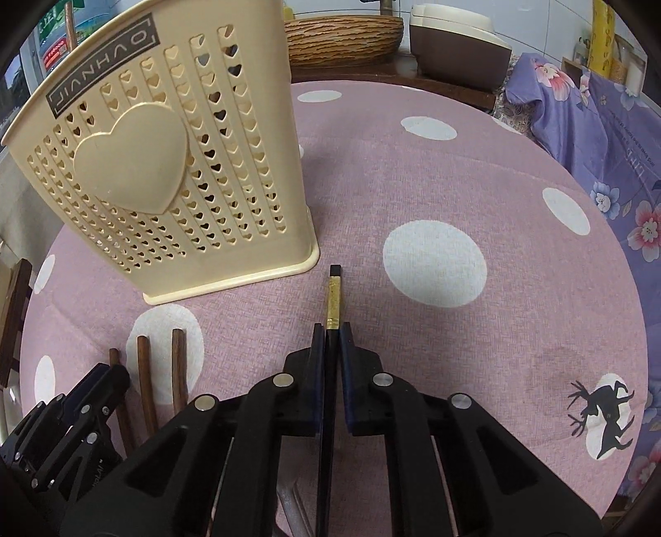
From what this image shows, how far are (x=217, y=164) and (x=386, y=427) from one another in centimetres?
10.8

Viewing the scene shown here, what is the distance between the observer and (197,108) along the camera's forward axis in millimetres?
64

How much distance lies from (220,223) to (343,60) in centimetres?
58.0

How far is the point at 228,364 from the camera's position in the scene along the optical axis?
4.94 inches

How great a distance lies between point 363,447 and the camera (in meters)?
0.097

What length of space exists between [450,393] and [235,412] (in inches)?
4.04

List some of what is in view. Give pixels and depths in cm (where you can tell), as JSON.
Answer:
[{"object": "woven basket", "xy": [342, 37]}, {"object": "purple floral cloth", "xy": [598, 136]}, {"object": "black chopstick", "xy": [334, 298], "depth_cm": 13.8}, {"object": "cream plastic utensil holder", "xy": [165, 165], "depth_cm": 7.6}]

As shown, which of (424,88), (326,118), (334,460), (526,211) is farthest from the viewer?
(424,88)

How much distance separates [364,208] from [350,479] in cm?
17.3

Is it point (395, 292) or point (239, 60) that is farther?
point (395, 292)

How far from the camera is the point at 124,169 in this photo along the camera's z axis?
7.0cm

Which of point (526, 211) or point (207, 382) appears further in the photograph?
point (526, 211)

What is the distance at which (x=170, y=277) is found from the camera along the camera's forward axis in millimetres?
136

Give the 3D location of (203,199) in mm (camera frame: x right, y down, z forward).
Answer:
(-55, -29, 97)

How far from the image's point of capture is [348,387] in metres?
0.074

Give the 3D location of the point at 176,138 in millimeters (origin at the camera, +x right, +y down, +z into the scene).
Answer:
(-55, -46, 69)

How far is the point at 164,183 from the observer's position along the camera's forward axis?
0.271 ft

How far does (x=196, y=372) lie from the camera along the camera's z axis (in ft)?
0.402
